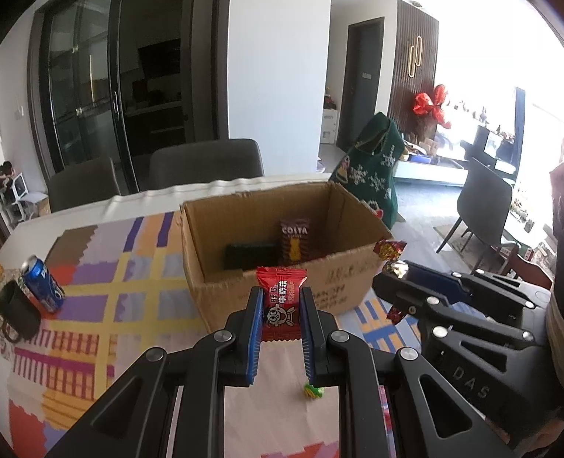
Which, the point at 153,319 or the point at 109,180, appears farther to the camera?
the point at 109,180

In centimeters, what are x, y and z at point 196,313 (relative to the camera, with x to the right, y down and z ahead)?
(-13.1, 12.8, 31.3)

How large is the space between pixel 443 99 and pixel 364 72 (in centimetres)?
118.4

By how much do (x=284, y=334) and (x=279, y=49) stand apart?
4.624ft

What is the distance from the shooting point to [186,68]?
113.0 centimetres

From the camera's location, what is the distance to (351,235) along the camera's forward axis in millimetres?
330

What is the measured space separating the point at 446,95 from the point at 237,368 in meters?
3.229

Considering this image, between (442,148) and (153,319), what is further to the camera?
(442,148)

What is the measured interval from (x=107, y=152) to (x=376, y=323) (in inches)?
132.19

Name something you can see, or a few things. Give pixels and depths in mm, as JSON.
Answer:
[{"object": "red candy", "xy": [281, 304], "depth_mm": 114}, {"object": "open box", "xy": [283, 224], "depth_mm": 347}]

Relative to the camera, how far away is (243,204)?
309mm

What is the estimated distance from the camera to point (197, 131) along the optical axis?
4.653 ft

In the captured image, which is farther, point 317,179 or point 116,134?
point 116,134

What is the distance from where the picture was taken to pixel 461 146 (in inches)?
95.24

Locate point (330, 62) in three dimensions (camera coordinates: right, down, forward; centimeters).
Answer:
(81.6, -279.5, 299.7)

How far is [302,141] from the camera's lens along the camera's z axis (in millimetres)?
1413

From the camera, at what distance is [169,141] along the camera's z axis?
2.823m

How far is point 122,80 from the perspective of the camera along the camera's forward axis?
221.7 cm
